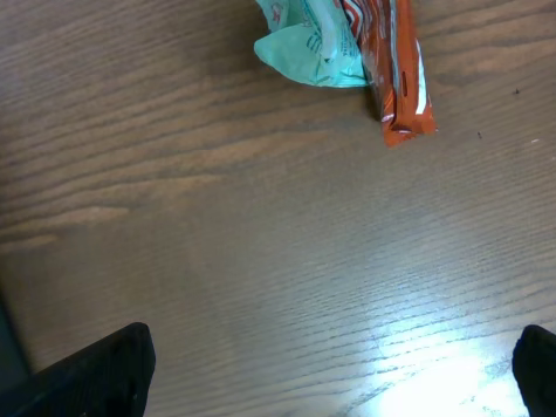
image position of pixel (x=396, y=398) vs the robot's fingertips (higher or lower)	Lower
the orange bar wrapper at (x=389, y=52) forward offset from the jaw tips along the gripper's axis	7.1 inches
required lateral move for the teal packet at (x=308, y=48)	Left
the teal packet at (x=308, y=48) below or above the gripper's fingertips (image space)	Above
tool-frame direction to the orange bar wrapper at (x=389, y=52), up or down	Up
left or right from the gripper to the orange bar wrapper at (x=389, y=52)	Right
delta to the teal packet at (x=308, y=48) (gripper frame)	Left 0.5 inches; up 2.4 inches; forward 6.8 inches
